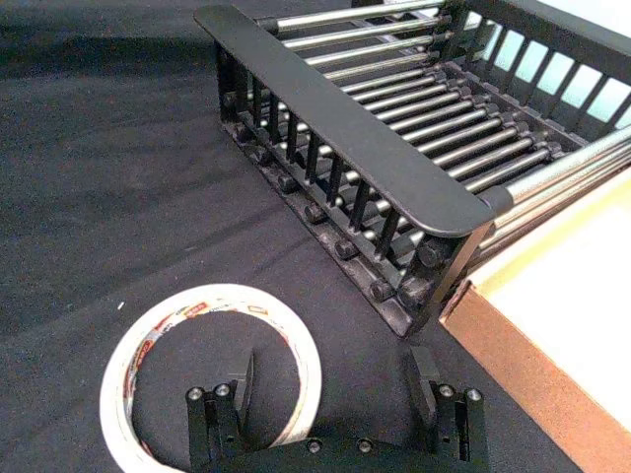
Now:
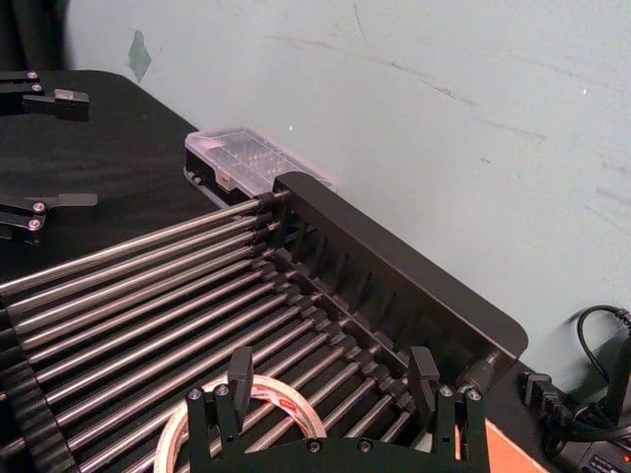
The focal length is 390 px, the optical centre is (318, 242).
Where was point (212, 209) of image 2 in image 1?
[377, 42]
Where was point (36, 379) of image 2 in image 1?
[284, 117]
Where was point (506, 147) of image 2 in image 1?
out of view
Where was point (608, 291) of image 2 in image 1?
out of view
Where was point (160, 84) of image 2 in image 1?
out of view
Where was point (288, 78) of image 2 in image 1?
out of view
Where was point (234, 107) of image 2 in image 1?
out of view
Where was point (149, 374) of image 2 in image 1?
hidden
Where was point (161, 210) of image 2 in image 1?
hidden
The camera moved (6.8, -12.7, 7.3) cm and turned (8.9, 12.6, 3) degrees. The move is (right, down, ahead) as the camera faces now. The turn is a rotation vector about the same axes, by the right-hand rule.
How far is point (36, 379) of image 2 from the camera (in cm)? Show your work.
In image 1: (284, 117)
Lens distortion: small
With the camera's turn undone = (284, 117) rotated by (-8.9, -12.6, -3) degrees = (192, 181)
Disparity in y = 181 − 379 = -198 px
Pixels from centre = 181 − 242 = -61 px
Depth = (focal length × move down − pixels from centre × move ahead) / disparity = (390 × (-12.7) − (-61) × 7.3) / (-198) = (-4953 − (-445.3)) / (-198) = -4507.7 / (-198) = 22.8 cm
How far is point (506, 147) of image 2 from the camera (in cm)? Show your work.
In image 1: out of view, so can't triangulate
Depth by eye ≈ 28.8 cm
